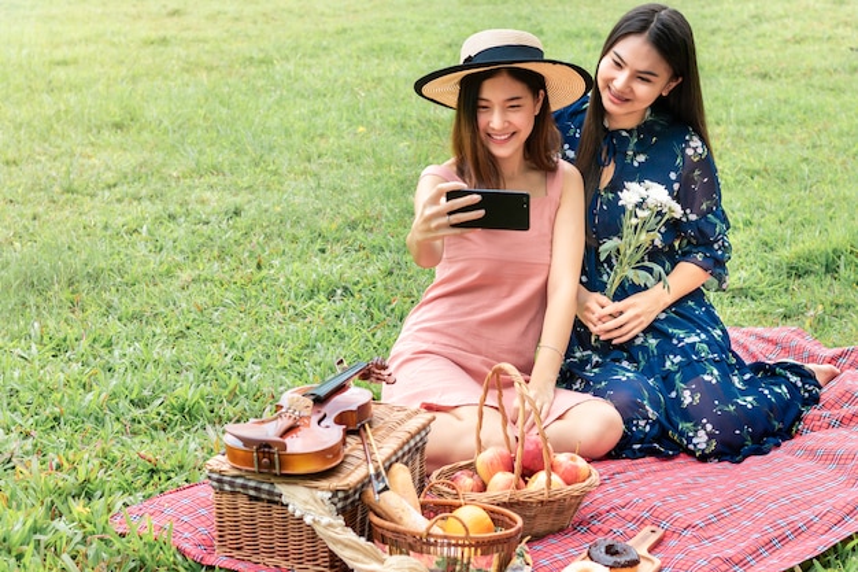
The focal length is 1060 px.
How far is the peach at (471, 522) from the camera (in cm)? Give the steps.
Endpoints: (442, 525), (494, 524)
Physical span ≈ 15.0 cm
Apparent span = √((494 - 442)² + (525 - 524)²) = 52 px
Distance = focal length · physical span / apparent span = 1060 · 15.0 / 52 = 305.8 cm
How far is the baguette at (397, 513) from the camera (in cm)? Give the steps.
Endpoints: (370, 488), (437, 534)
Physical span ≈ 23.4 cm
Apparent span = √((437 - 370)² + (534 - 488)²) = 81 px
Distance = focal length · physical span / apparent span = 1060 · 23.4 / 81 = 306.2 cm
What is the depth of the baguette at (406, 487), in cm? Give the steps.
Endpoints: (401, 463), (417, 511)
Physical span ≈ 15.4 cm
Apparent span = √((417 - 401)² + (511 - 463)²) = 51 px
Distance = focal length · physical span / apparent span = 1060 · 15.4 / 51 = 320.1 cm
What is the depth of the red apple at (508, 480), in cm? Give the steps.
Endpoints: (485, 489), (525, 483)
Physical span ≈ 12.9 cm
Apparent span = √((525 - 485)² + (489 - 483)²) = 40 px
Distance = focal length · physical span / apparent span = 1060 · 12.9 / 40 = 341.9 cm
